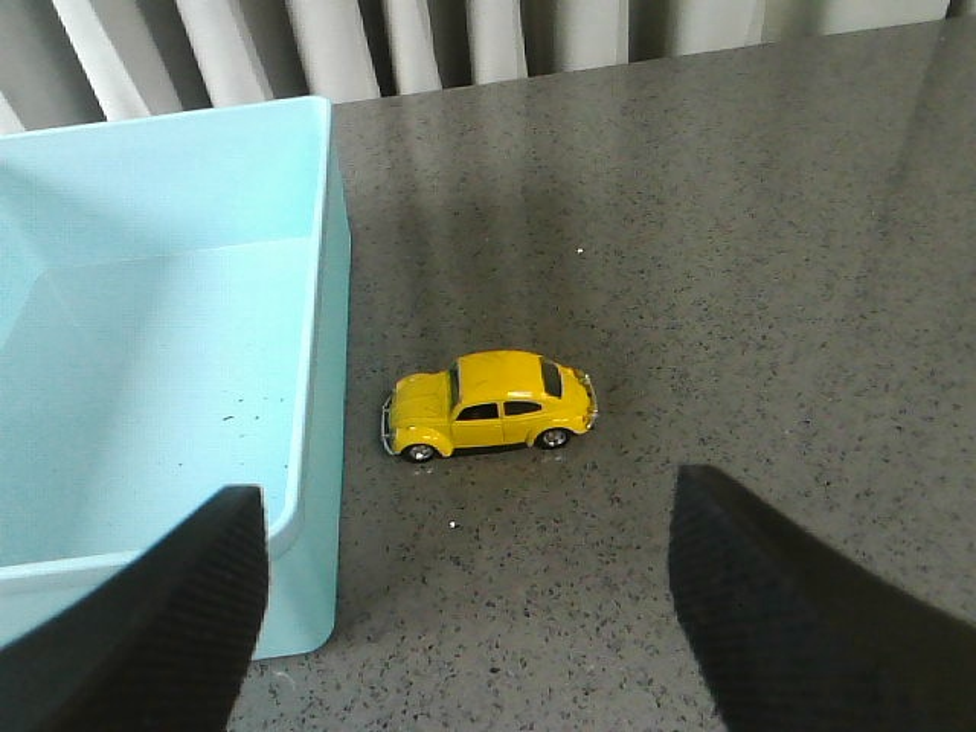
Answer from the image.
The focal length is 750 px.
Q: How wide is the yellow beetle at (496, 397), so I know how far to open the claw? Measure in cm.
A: approximately 4.7 cm
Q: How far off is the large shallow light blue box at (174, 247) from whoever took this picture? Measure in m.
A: approximately 0.527 m
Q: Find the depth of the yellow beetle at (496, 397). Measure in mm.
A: approximately 366 mm
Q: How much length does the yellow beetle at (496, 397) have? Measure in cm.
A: approximately 11.1 cm
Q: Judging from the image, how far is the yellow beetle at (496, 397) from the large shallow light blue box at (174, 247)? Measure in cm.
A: approximately 29.1 cm
